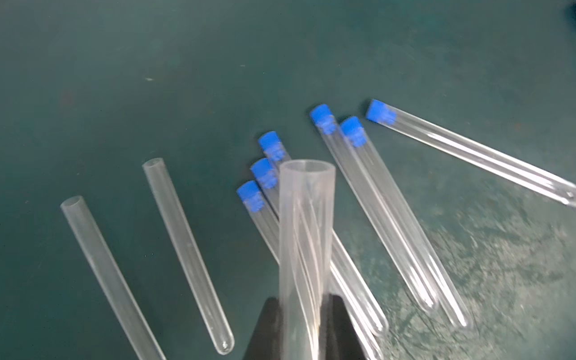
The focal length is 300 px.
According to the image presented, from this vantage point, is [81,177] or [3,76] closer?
[81,177]

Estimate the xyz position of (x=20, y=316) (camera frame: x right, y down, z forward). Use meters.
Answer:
(-0.211, 0.100, 0.260)

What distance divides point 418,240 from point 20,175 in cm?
33.1

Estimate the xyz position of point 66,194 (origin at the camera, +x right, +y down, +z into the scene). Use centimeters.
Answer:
(-18.5, 1.0, 26.4)

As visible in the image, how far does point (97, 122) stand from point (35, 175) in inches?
2.67

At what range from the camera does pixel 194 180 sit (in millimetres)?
248

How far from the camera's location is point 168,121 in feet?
0.839

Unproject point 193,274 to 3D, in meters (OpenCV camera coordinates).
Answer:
(-0.071, 0.066, 0.241)

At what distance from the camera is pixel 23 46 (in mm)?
285

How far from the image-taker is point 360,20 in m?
0.238

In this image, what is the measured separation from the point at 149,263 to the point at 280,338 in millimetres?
200

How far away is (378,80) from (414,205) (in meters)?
0.095

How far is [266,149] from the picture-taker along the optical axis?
0.237m

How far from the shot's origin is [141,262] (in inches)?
9.78

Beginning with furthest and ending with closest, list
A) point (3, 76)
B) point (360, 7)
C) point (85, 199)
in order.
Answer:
point (3, 76) → point (85, 199) → point (360, 7)

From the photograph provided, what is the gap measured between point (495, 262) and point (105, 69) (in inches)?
13.64

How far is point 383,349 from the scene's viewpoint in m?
0.216

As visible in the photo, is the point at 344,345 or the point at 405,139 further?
the point at 405,139

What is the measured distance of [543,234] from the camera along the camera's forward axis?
0.206 metres

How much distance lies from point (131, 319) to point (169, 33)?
0.729ft

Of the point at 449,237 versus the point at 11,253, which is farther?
the point at 11,253

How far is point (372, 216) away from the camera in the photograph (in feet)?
0.727

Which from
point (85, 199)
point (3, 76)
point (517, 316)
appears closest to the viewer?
point (517, 316)
